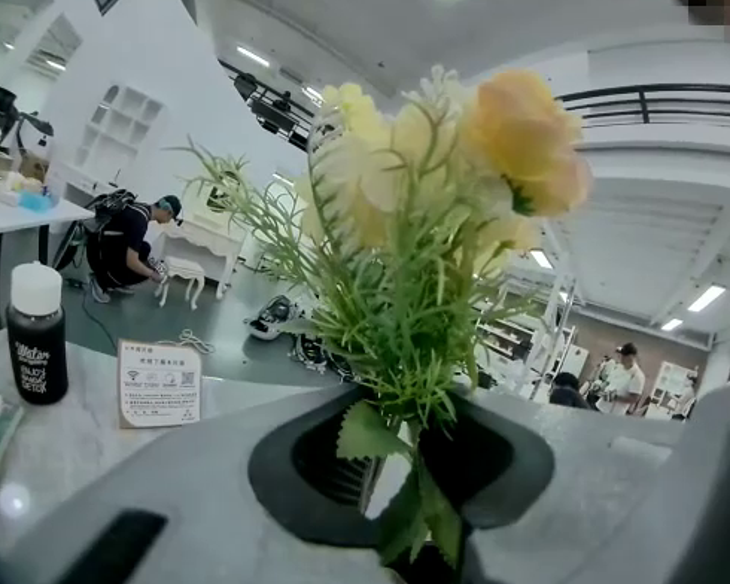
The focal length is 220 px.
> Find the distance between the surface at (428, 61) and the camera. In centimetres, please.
341.5
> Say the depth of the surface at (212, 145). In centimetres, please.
234.6
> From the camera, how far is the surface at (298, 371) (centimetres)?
196.1
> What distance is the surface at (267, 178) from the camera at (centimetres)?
291.2
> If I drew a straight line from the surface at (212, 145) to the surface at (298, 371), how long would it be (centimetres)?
296.6
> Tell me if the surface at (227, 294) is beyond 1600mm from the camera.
Yep.
